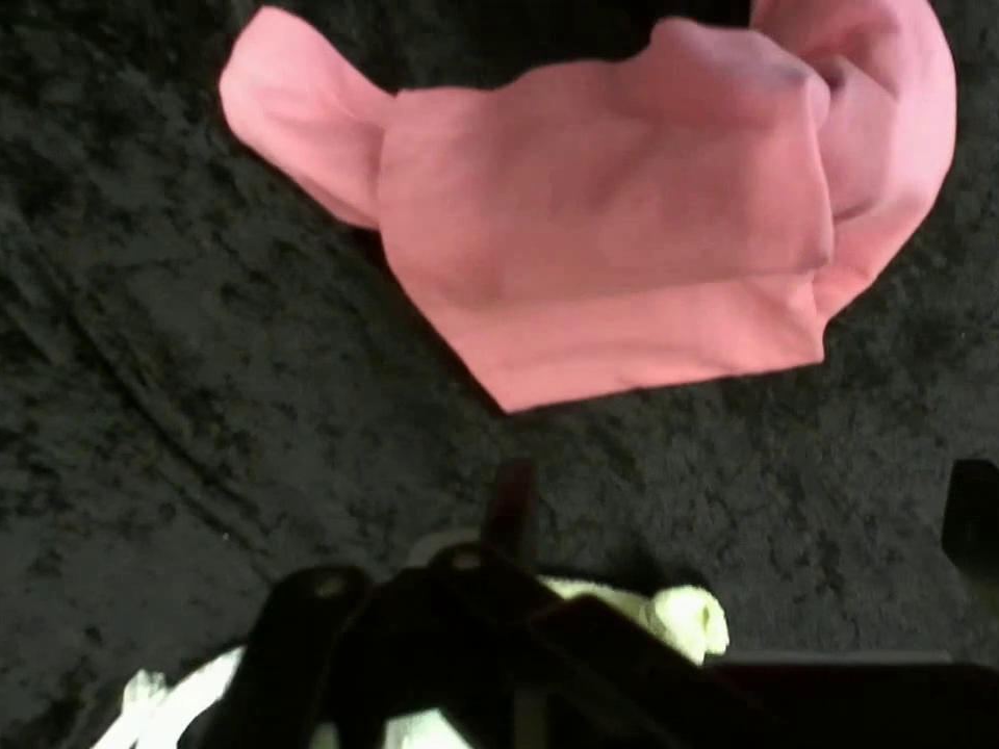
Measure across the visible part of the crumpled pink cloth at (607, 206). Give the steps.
Physical size ≈ 20.5 cm
Opposite edges: (328, 211), (934, 202)
Size in the image = √((934 − 328)² + (211 − 202)²) = 606 px
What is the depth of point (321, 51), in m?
0.25
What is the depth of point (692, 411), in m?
0.32
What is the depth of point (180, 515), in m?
0.29
